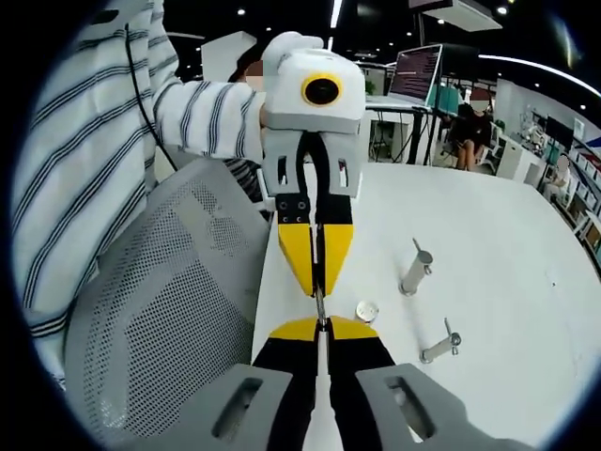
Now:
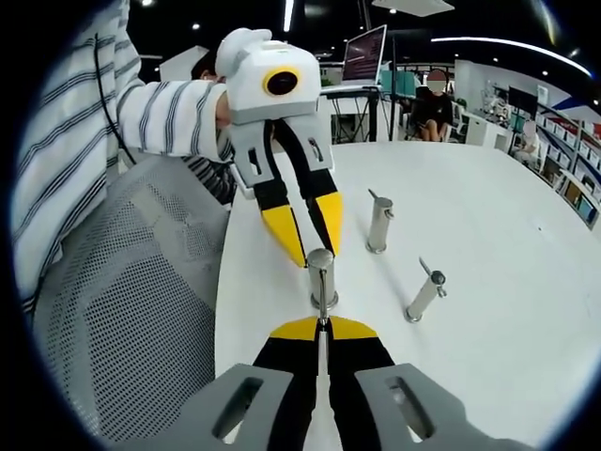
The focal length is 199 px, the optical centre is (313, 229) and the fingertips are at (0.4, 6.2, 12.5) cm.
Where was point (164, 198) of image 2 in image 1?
[207, 207]
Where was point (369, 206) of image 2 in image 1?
[411, 256]
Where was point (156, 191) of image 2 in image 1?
[198, 199]
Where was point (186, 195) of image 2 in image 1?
[228, 203]
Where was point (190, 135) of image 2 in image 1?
[234, 139]
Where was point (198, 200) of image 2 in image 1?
[240, 208]
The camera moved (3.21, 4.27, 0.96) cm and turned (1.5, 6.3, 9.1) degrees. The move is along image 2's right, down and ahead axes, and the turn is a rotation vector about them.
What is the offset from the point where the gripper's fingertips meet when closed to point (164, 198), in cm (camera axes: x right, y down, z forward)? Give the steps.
In image 1: (207, 207)
Lens distortion: too large to triangulate
Depth ≈ 20.7 cm
Right of the camera ≈ -19.7 cm
Down from the camera ≈ -4.1 cm
Offset = (right, down, depth) − fingertips = (-19.7, -4.1, 20.7) − (0.4, 6.2, 12.5) = (-20.1, -10.3, 8.2) cm
Is that point where the fingertips would close? no
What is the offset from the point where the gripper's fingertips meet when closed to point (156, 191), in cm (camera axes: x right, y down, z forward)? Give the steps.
In image 1: (198, 199)
Lens distortion: too large to triangulate
Depth ≈ 19.6 cm
Right of the camera ≈ -20.5 cm
Down from the camera ≈ -5.0 cm
Offset = (right, down, depth) − fingertips = (-20.5, -5.0, 19.6) − (0.4, 6.2, 12.5) = (-20.9, -11.2, 7.1) cm
Is that point where the fingertips would close? no
